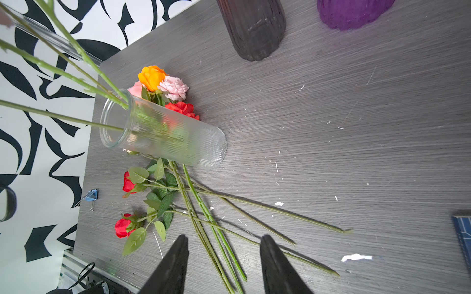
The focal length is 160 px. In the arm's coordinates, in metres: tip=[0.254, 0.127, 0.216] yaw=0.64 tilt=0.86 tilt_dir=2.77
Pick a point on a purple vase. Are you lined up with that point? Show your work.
Purple vase: pixel (344, 14)
Spot straight below the gripper: (291, 207)
Offset right in the picture: about 0.105 m
Offset up in the picture: about 0.267 m
Picture right, in the arm's axes = (cos(yaw), sin(yaw)) = (cos(0.64), sin(0.64)) = (0.802, 0.597)
Picture up, in the arm's axes = (-sin(yaw), cos(yaw)) = (-0.597, 0.802)
Move = offset right * picture right + offset up * picture up = 0.105 * (0.802, 0.597) + 0.267 * (-0.597, 0.802) = (-0.075, 0.277) m
New position = tip + move = (0.254, 0.127) + (-0.075, 0.277) = (0.179, 0.404) m
Length of the move = sqrt((-0.075)^2 + 0.277^2) = 0.287 m
Lined up (within 0.02 m)? 0.287 >= 0.02, so no
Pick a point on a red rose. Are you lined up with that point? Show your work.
Red rose: pixel (123, 223)
Spot straight below the gripper: (291, 207)
Offset right in the picture: about -0.382 m
Offset up in the picture: about -0.045 m
Picture right, in the arm's axes = (cos(yaw), sin(yaw)) = (cos(0.64), sin(0.64)) = (0.802, 0.597)
Picture up, in the arm's axes = (-sin(yaw), cos(yaw)) = (-0.597, 0.802)
Move = offset right * picture right + offset up * picture up = -0.382 * (0.802, 0.597) + (-0.045) * (-0.597, 0.802) = (-0.279, -0.264) m
New position = tip + move = (0.254, 0.127) + (-0.279, -0.264) = (-0.025, -0.137) m
Length of the move = sqrt((-0.279)^2 + (-0.264)^2) = 0.384 m
Lined up (within 0.02 m)? 0.384 >= 0.02, so no
